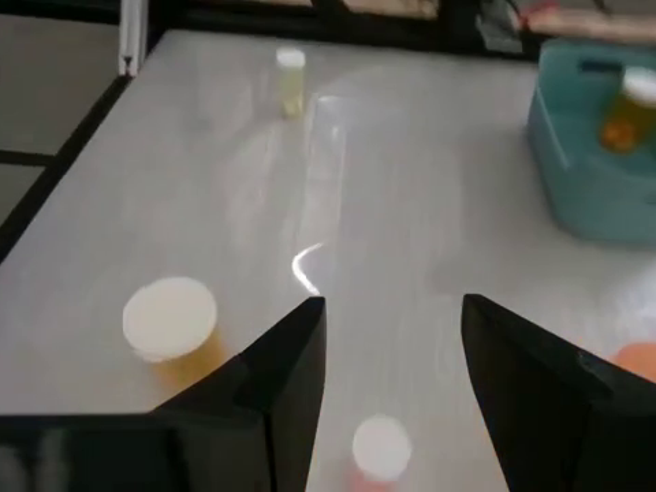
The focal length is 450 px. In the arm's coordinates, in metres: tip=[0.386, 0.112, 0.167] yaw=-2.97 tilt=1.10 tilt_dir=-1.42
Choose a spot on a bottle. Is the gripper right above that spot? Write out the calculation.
Bottle: at (377, 448)
Where the gripper would land: (371, 458)
Error right in the picture: about 0.003 m
Error up in the picture: about 0.005 m
Picture right, in the arm's axes = (cos(yaw), sin(yaw)) = (cos(-2.97), sin(-2.97)) = (-0.985, -0.171)
Picture up, in the arm's axes = (-sin(yaw), cos(yaw)) = (0.171, -0.985)
Move = error right * picture right + error up * picture up = 0.003 * (-0.985, -0.171) + 0.005 * (0.171, -0.985) = (-0.002, -0.005) m
Target = tip + move = (0.386, 0.112) + (-0.002, -0.005) = (0.384, 0.107) m
Length of the move = sqrt((-0.002)^2 + (-0.005)^2) = 0.005 m
Lined up (within 0.02 m)? 0.005 < 0.02, so yes
